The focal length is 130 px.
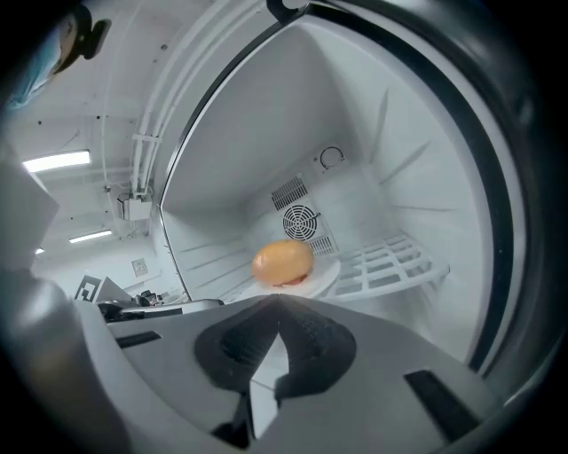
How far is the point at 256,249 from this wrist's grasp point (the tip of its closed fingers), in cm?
28.3

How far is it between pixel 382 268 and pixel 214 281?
0.305 m

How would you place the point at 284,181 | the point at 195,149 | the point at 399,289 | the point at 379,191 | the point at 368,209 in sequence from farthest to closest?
1. the point at 284,181
2. the point at 368,209
3. the point at 379,191
4. the point at 195,149
5. the point at 399,289

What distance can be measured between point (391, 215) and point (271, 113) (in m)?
0.240

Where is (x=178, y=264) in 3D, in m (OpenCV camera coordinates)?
(-0.202, 0.072, 0.225)

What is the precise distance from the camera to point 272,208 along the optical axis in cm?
33.1

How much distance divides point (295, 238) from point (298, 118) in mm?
234

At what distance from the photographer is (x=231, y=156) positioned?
0.197m

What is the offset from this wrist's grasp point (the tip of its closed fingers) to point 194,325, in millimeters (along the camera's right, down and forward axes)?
(-36, -3, -54)

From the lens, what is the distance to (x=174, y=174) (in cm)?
17.1

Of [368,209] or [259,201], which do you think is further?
[259,201]

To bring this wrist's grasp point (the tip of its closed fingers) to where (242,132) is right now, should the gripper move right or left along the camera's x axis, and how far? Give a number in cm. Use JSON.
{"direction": "left", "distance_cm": 4.5}

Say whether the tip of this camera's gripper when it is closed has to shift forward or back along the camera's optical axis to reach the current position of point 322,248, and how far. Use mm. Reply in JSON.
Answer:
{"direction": "forward", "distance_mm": 176}

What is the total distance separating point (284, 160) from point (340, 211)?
0.157 m

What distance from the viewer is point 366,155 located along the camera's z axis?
7.03 inches

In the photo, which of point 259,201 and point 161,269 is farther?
point 161,269

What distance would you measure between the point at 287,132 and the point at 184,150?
0.157 meters

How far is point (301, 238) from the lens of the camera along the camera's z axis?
300mm

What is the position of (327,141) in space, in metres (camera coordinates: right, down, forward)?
(0.094, -0.173, 0.232)

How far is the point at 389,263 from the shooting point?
4.70 inches

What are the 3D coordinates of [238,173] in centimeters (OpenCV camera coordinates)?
(-8.4, -11.0, 25.0)

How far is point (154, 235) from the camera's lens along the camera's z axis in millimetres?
2618

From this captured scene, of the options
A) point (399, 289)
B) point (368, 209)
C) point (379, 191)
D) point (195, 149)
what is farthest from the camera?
point (368, 209)

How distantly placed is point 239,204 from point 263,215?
3.74 inches

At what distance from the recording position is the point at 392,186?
0.136 m

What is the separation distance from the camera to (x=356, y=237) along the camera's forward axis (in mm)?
241

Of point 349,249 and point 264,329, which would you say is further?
point 349,249
